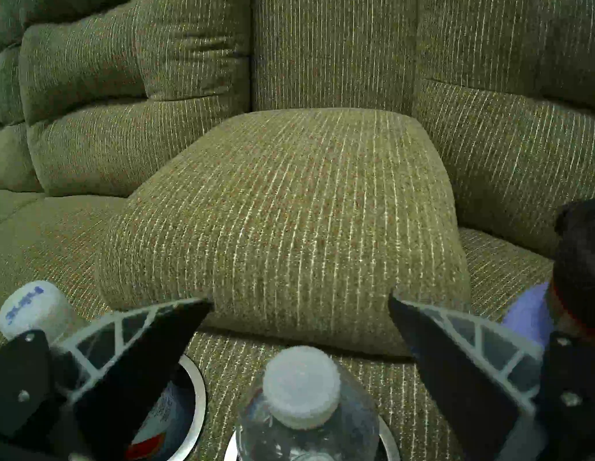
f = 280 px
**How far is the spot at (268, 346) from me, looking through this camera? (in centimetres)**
Depth: 22.2 centimetres.

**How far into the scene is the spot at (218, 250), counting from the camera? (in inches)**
7.9 inches, roughly.

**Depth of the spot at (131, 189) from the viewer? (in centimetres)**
The depth is 52.9 centimetres.

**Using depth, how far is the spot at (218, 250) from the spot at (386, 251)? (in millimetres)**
Around 116 millimetres, point to point.

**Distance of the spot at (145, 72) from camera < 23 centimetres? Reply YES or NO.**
NO

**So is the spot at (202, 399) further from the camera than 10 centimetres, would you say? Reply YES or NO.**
YES

